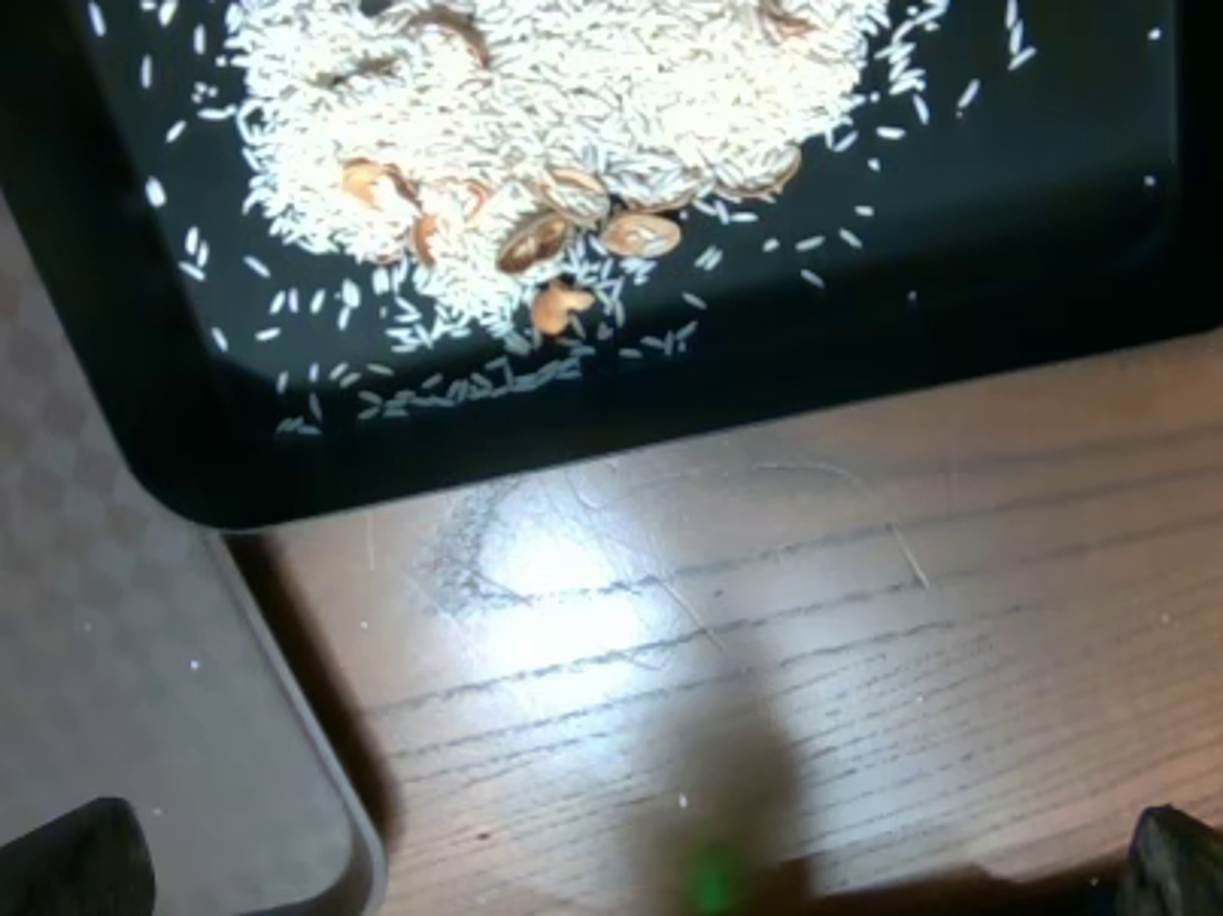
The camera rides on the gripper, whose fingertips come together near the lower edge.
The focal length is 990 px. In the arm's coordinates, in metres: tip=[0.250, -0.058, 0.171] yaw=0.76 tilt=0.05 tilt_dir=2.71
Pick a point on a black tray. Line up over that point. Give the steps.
Black tray: at (1094, 219)
Going straight down, the gripper lands at: (637, 433)
Error right in the image ≈ 0.112 m
Error up in the image ≈ 0.048 m
Image right, in the arm's axes = (cos(yaw), sin(yaw)) = (cos(0.76), sin(0.76)) = (0.725, 0.689)
Image up, in the arm's axes = (-sin(yaw), cos(yaw)) = (-0.689, 0.725)
Move = error right × image right + error up × image up = 0.112 × (0.725, 0.689) + 0.048 × (-0.689, 0.725) = (0.048, 0.112) m
New position = tip + move = (0.250, -0.058) + (0.048, 0.112) = (0.298, 0.054) m
Length of the move = √(0.048² + 0.112²) = 0.122 m
Lined up before the move (within 0.02 m)? 0.122 ≥ 0.02, so no
